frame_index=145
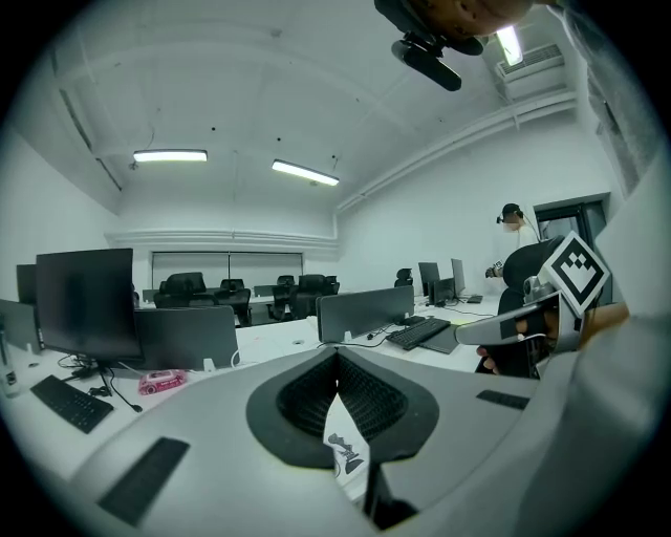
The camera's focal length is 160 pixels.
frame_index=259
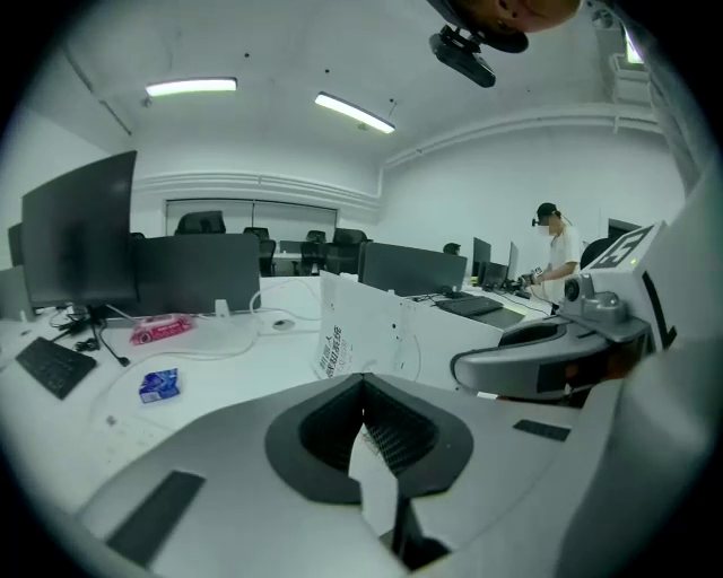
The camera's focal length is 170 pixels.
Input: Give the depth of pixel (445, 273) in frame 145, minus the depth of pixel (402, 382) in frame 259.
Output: 2.0 m
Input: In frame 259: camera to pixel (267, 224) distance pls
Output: 3.2 m
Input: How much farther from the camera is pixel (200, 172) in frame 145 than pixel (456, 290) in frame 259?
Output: 1.3 m
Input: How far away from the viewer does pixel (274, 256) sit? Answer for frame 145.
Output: 3.9 m
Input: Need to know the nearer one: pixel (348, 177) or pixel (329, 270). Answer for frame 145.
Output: pixel (348, 177)
